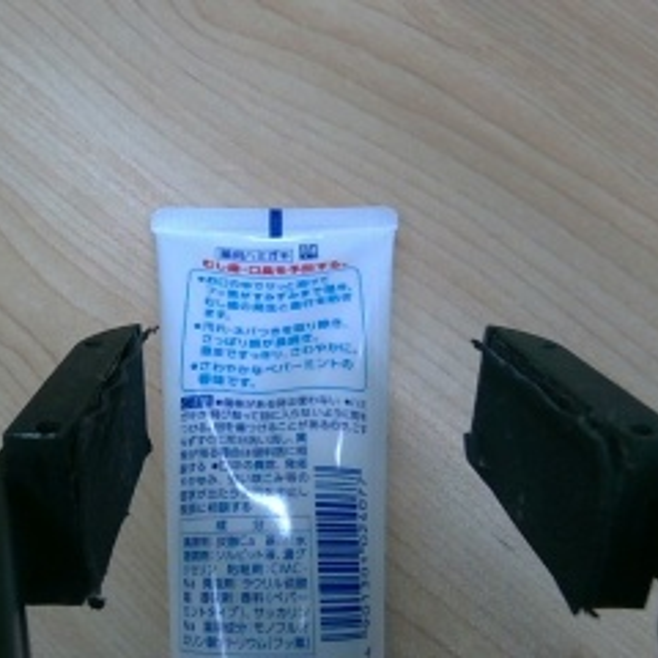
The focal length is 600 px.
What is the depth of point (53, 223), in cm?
15.8
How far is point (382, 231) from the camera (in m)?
0.149
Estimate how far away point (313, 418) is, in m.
0.125
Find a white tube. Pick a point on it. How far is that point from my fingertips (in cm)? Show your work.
Where the fingertips would meet: at (306, 363), depth ~ 11.2 cm
White tube: at (275, 275), depth ~ 14.6 cm
Ahead = object depth - fingertip depth = 14.6 - 11.2 = 3.4 cm
Right of the fingertips ~ -0.5 cm
Down from the fingertips ~ -1.9 cm
Straight-line distance = sqrt(ahead**2 + right**2 + down**2) = sqrt(3.4**2 + (-0.5)**2 + (-1.9)**2) = 3.9 cm
